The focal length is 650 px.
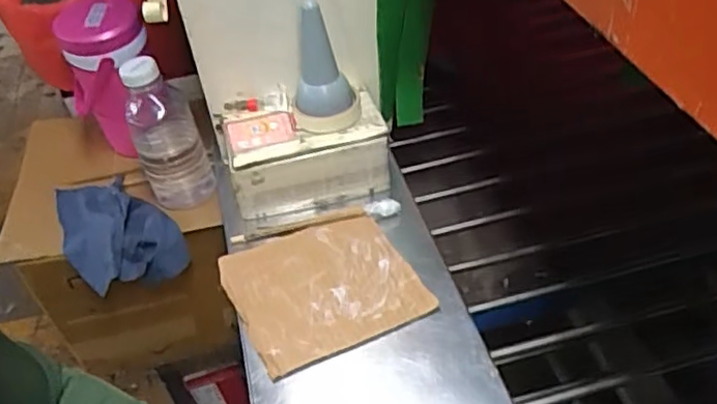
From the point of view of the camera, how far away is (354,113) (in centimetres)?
80.9

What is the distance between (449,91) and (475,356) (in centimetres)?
52.6

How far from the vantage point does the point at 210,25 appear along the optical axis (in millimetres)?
800

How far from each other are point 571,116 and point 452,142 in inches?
7.78

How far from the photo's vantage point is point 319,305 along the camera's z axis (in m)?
0.70

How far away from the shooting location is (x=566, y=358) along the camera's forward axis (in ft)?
3.49

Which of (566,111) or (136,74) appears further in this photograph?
(566,111)

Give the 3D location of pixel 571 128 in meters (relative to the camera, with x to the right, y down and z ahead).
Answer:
(0.330, -0.113, 1.003)

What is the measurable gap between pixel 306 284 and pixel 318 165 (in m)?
0.15

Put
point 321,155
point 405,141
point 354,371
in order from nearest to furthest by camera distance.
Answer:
1. point 354,371
2. point 321,155
3. point 405,141

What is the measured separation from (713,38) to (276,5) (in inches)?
22.20

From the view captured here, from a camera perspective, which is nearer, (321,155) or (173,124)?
(321,155)

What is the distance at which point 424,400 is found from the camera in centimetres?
62.1

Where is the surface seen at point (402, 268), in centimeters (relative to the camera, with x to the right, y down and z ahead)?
(5.0, 7.6, 73.7)

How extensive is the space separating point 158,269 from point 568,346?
2.160ft

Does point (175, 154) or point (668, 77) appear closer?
point (668, 77)

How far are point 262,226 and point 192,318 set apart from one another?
38.2 cm

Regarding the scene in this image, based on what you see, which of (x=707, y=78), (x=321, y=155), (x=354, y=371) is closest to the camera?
(x=707, y=78)

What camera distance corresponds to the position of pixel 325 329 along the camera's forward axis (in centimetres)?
68.4

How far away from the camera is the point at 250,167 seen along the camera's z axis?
0.78 metres

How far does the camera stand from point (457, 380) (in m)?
0.63

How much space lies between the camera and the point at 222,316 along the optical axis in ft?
3.56

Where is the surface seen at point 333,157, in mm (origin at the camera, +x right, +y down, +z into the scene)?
(-31, -54, 790)
